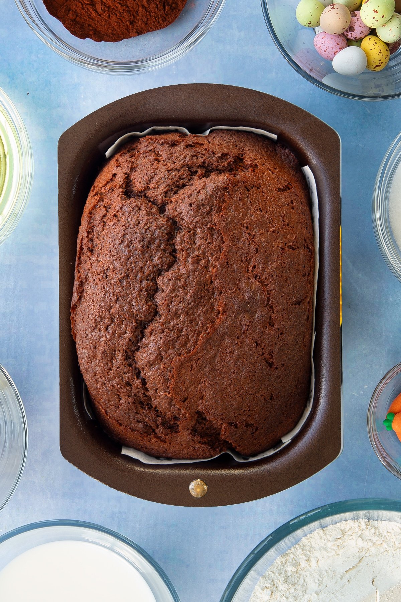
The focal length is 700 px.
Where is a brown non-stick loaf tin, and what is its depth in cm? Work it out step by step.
Pixel: (326, 348)
Opposite edges: (196, 87), (209, 505)
Span in the image = sqrt((209 - 196)**2 + (505 - 87)**2) = 418 px
Physical span ~ 26.5 cm
Distance from the camera = focal length * physical span / span in the image = 700 * 26.5 / 418 = 44.4 cm
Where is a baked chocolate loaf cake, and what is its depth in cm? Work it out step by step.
Pixel: (196, 294)
Opposite edges: (191, 457), (201, 137)
Span in the image = sqrt((201 - 191)**2 + (457 - 137)**2) = 320 px
Physical span ~ 19.7 cm
Distance from the camera = focal length * physical span / span in the image = 700 * 19.7 / 320 = 43.1 cm
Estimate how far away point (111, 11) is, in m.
0.476
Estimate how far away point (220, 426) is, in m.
0.439
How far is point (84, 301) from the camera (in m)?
0.439
